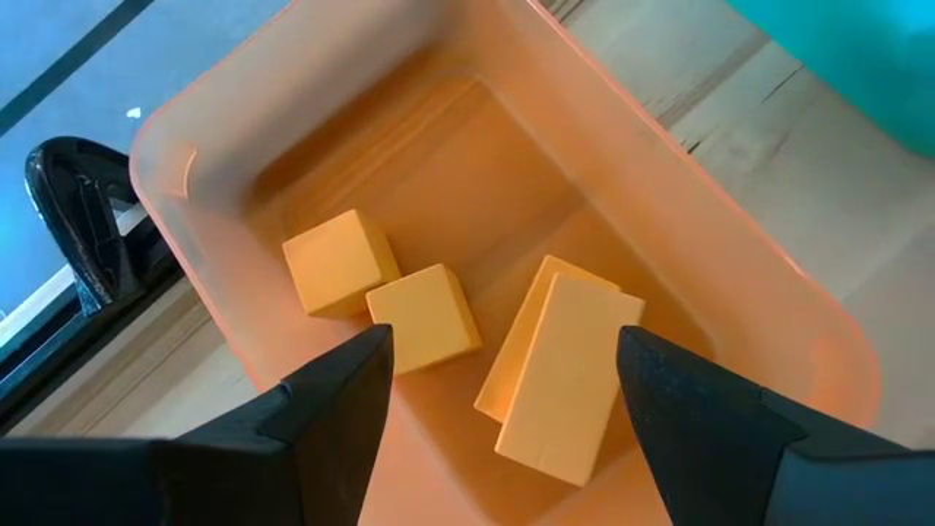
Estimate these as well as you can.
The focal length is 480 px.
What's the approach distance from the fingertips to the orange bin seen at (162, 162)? 0.062m.
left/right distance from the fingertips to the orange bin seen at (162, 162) It's 0.113m to the left.
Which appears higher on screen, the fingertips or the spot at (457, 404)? The fingertips are higher in the picture.
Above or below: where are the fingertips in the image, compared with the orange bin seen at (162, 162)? In the image, the fingertips are below the orange bin seen at (162, 162).
